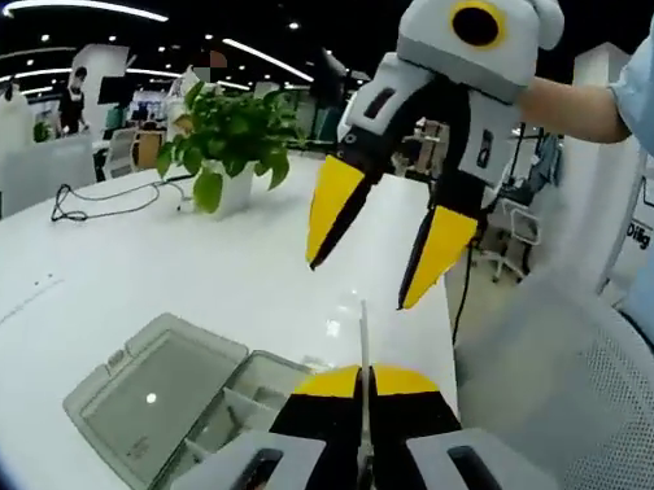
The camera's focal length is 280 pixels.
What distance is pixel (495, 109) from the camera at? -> 11.9cm
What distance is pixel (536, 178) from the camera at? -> 214.1cm
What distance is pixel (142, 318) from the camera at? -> 27.4cm
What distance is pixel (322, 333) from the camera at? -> 31.3cm
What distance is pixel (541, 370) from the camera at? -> 17.7cm
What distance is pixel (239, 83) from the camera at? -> 458.2cm
